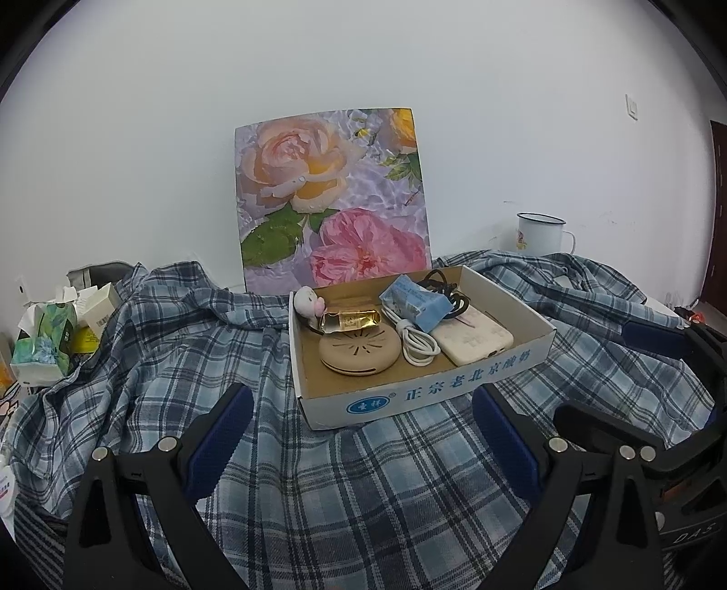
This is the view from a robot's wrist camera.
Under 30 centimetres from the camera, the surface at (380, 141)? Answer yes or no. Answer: No.
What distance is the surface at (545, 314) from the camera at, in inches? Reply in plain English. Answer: Relative to the camera, the surface at (545, 314) sits at a depth of 12.1 inches.
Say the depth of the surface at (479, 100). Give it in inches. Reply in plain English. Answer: The z-distance from the camera to the surface at (479, 100) is 17.0 inches.
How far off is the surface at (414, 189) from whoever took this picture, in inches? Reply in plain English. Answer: The surface at (414, 189) is at a depth of 16.2 inches.
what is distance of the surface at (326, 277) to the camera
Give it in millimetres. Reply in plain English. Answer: From the lens, the surface at (326, 277) is about 424 millimetres away.
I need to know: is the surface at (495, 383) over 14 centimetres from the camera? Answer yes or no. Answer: Yes.
